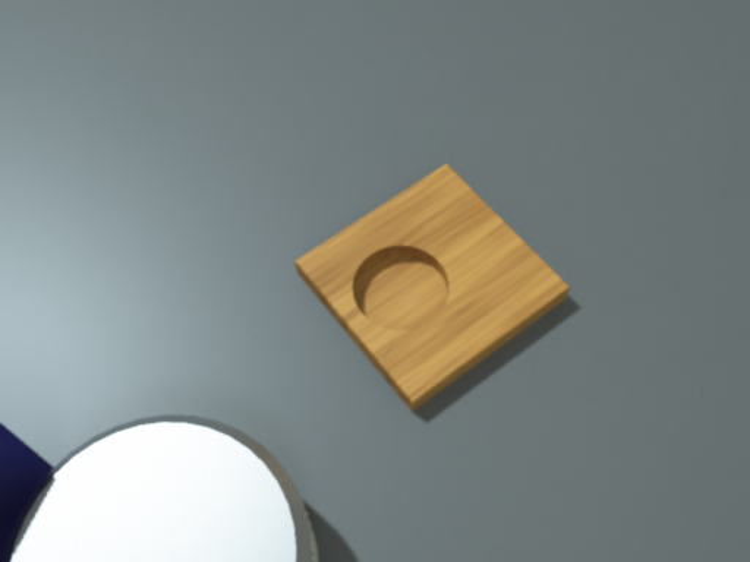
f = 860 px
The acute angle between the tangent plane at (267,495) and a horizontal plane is 0°.
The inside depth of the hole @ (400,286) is 7 mm.
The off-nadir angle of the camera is 29°.
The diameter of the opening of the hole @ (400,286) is 34 mm.
